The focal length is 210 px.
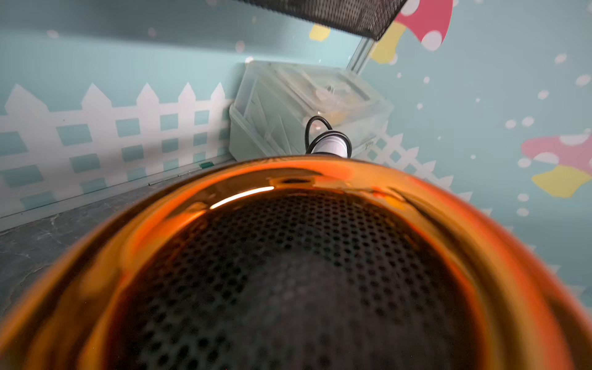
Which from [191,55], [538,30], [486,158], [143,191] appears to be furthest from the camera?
[486,158]

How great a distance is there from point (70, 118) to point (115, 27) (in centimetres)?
12.7

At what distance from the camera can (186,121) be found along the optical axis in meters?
0.393

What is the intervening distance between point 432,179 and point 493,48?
0.327 meters

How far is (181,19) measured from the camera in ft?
0.932

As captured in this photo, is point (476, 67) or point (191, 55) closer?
point (191, 55)

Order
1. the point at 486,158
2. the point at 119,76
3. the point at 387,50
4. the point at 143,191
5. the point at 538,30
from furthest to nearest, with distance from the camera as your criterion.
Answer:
the point at 387,50 → the point at 486,158 → the point at 538,30 → the point at 143,191 → the point at 119,76

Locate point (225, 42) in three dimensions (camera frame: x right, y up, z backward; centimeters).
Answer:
(-12.3, 21.5, -34.7)

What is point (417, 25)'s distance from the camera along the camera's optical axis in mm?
546

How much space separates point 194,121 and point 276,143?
173 millimetres

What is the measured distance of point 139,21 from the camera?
255mm

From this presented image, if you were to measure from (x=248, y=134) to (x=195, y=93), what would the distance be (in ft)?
0.368

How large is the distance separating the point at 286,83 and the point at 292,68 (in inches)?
3.04

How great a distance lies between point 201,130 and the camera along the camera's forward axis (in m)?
0.431

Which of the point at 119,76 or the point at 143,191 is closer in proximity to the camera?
the point at 119,76

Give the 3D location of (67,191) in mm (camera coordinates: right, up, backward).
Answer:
(-362, -18, -323)

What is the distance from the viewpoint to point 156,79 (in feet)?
1.020

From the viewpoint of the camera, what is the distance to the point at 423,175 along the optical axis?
646 mm

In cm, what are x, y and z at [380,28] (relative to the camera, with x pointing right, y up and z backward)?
(12.2, 21.0, -30.7)

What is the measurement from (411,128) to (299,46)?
1.316 feet

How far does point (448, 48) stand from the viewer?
52.0 centimetres

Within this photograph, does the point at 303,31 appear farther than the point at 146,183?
Yes

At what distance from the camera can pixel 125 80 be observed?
284mm
